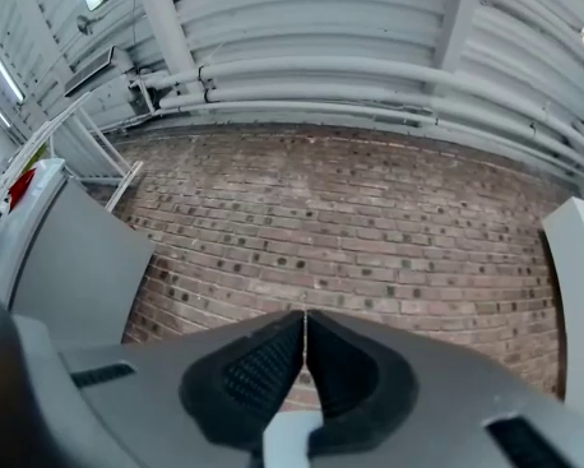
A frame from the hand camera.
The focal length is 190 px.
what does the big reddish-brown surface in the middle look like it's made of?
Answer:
it looks like it's made of bricks with pale mortar between them.
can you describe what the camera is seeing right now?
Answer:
the view is filled mostly by a weathered brick surface, with white ridged panels and white pipes running across the top. there's a grey and white boxy object on the left with something red near it, and a white edge on the right. the dark gripper fingers stick up from the bottom.
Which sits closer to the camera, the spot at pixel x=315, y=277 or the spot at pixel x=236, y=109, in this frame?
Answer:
the spot at pixel x=315, y=277
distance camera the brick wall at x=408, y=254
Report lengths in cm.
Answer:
73.8 cm
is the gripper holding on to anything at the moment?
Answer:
nothing that i can see
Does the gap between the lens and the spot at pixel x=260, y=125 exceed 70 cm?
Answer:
yes
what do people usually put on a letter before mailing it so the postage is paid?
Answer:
a postage stamp
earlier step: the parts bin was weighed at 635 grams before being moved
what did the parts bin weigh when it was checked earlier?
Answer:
the parts bin weighed 635 grams.
